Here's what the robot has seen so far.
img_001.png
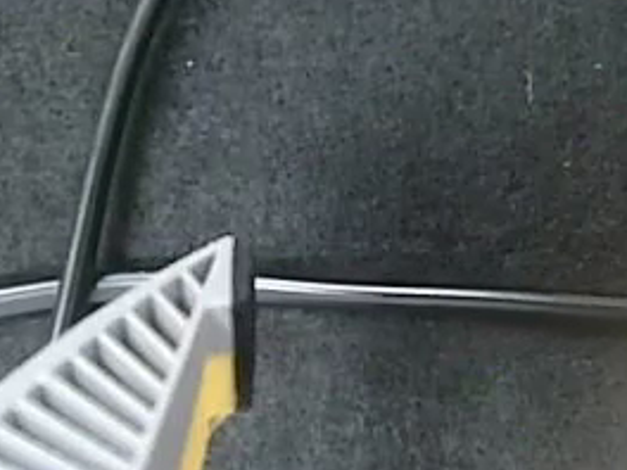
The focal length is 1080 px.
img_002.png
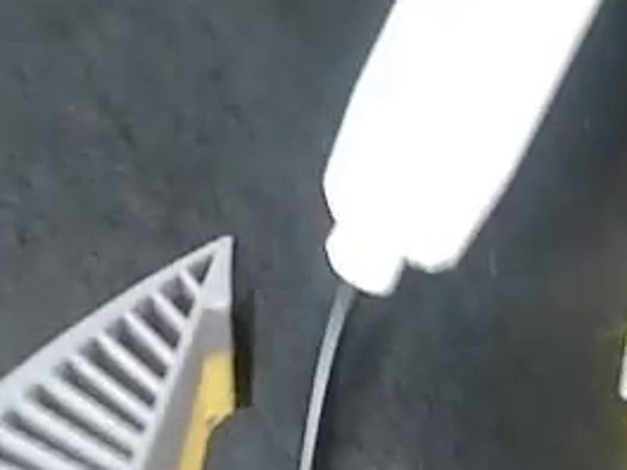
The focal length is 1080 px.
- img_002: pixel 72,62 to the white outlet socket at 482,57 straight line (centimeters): 7
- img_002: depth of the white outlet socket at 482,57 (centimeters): 13
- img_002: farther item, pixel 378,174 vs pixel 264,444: pixel 264,444
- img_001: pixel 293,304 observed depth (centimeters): 15
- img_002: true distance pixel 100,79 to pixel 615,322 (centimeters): 8
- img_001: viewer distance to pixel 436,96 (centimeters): 15
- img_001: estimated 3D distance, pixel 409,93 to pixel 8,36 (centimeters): 6
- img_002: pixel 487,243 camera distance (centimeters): 16
